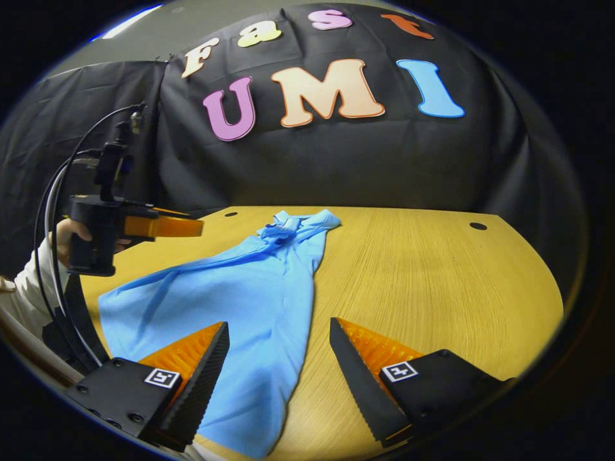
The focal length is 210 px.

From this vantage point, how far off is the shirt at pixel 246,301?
Around 10.3 inches.
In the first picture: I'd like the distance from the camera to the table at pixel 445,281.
Roughly 10.1 inches.
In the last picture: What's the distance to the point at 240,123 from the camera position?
Roughly 26.9 inches from the viewpoint.
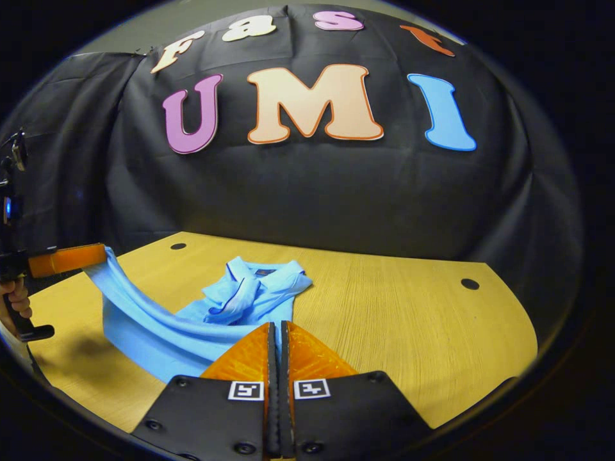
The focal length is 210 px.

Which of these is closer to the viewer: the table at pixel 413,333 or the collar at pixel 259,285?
Going with the table.
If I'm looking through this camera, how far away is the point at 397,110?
Roughly 16.4 inches.
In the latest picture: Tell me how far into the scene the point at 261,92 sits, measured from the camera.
The depth is 17.8 inches.
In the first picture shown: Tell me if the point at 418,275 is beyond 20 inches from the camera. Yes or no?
No
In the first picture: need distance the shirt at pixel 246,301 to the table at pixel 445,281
roughly 12.0 inches
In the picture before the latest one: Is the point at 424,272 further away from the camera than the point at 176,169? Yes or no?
No
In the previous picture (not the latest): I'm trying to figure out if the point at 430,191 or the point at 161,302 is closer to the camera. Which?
The point at 161,302 is closest.
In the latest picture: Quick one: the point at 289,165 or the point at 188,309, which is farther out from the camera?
I think the point at 289,165.
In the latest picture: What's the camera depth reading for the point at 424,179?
Estimated at 18.1 inches.
